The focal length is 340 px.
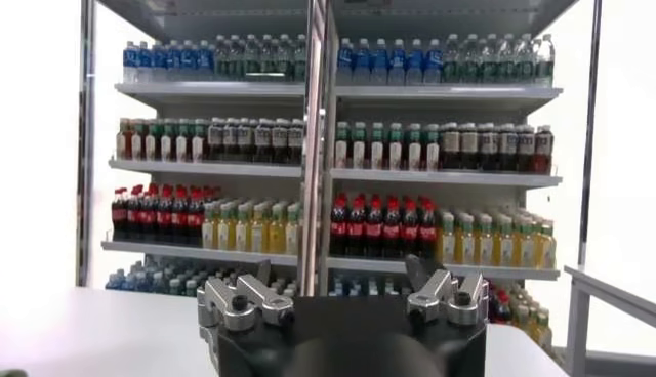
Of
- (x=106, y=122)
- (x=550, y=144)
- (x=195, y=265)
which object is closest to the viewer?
(x=550, y=144)

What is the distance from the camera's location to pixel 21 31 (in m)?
2.146

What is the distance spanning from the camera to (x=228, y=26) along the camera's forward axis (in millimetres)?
1641

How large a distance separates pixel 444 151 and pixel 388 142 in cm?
21.8

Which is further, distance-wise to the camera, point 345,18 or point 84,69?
point 84,69

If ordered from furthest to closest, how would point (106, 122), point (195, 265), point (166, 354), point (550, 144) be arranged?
1. point (106, 122)
2. point (195, 265)
3. point (550, 144)
4. point (166, 354)

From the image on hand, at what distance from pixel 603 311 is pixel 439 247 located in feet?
4.073

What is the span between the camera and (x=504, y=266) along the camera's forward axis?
128.5cm

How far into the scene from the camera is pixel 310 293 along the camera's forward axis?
1252 millimetres

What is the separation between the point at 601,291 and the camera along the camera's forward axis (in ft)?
3.194

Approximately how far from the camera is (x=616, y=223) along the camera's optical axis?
1.748 meters

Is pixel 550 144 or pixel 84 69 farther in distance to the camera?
pixel 84 69

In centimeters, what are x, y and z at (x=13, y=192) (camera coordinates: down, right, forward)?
(-0.3, -208.1, 221.0)

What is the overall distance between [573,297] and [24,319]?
1418mm

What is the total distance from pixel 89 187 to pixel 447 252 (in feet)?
7.116

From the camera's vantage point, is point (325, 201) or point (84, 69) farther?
point (84, 69)

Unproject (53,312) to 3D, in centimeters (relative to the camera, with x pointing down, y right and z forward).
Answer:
(21.4, -49.4, 60.0)

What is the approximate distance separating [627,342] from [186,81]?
264.4 centimetres

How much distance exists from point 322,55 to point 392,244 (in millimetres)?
762

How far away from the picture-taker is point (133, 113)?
208.8cm

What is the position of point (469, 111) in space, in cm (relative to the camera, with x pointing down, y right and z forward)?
(-37.2, 63.3, 155.2)

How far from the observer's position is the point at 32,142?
7.147 feet

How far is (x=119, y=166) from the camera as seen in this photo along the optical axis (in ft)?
4.831
